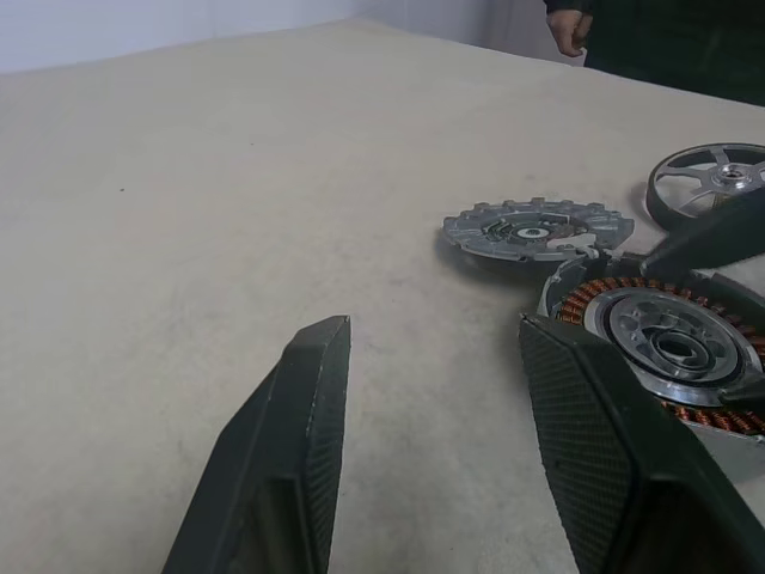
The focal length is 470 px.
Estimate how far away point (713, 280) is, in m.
0.181
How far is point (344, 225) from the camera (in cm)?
25.6
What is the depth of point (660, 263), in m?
0.185
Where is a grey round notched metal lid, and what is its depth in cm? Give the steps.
Pixel: (538, 230)
Edges: (444, 229), (632, 229)
Size in pixels = 632 - 444 = 188 px
Real size ≈ 8.8 cm
Depth = focal length × real size / size in pixels = 470 × 8.8 / 188 = 22.0 cm
